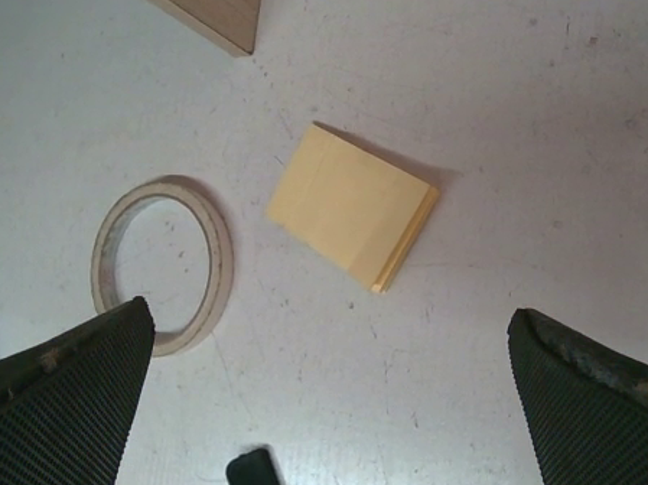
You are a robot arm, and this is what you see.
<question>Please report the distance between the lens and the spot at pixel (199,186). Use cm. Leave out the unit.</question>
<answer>30.6</answer>
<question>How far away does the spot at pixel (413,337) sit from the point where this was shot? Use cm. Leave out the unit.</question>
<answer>24.3</answer>
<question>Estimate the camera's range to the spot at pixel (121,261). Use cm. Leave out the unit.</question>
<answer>32.5</answer>
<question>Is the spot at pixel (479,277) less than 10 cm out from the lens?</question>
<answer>No.</answer>
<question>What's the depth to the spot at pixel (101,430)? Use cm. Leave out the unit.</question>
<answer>12.0</answer>
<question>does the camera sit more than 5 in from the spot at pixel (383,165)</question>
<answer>Yes.</answer>
